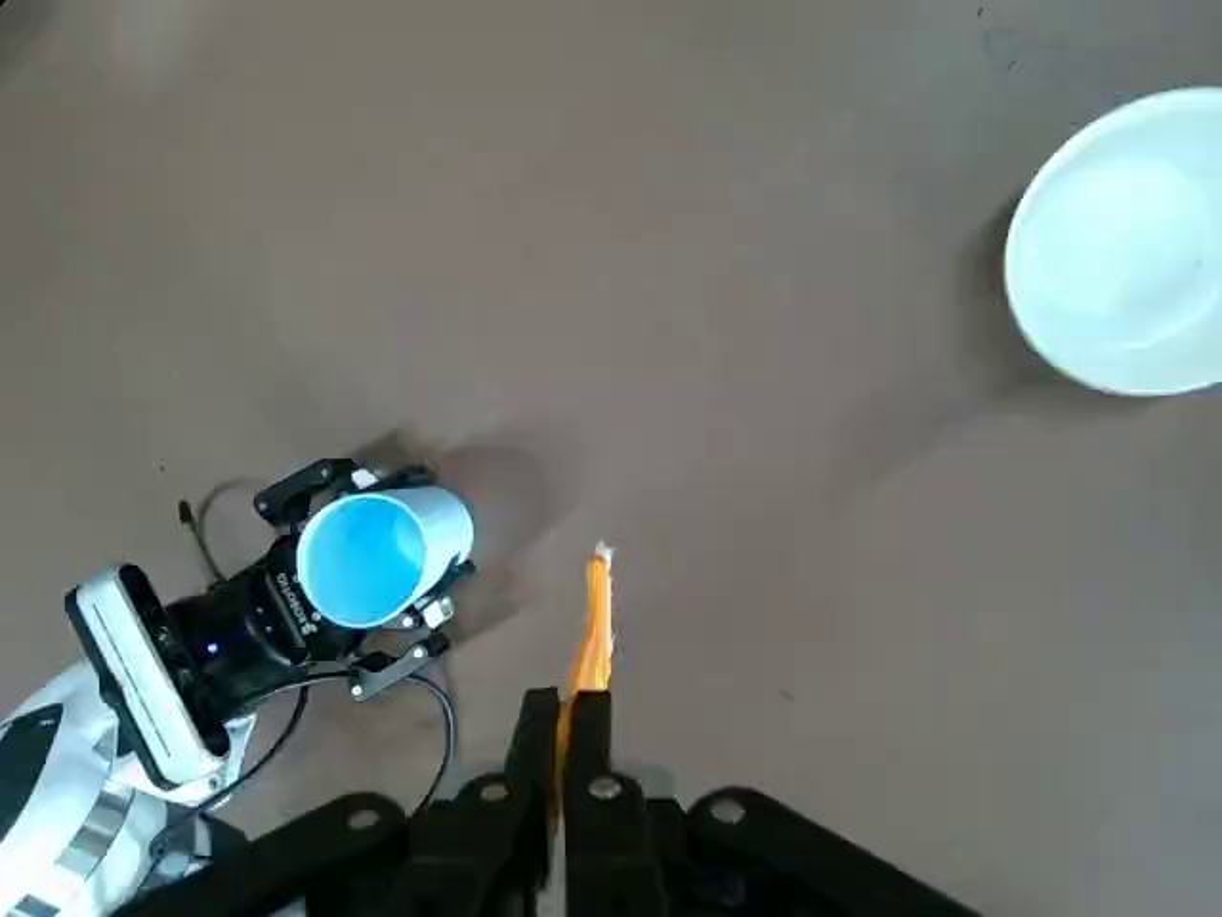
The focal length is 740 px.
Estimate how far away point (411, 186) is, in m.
0.434
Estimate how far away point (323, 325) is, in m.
0.468
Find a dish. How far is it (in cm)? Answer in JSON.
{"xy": [1129, 247], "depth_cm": 33.4}
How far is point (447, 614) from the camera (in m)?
0.429
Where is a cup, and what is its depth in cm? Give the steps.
Pixel: (363, 556)
Edge pixels: (310, 599), (453, 494)
Size in pixels = √((453 − 310)² + (599 − 494)²) = 177 px
True size ≈ 9.8 cm
Distance = focal length × true size ÷ size in pixels = 740 × 9.8 ÷ 177 = 41.0 cm
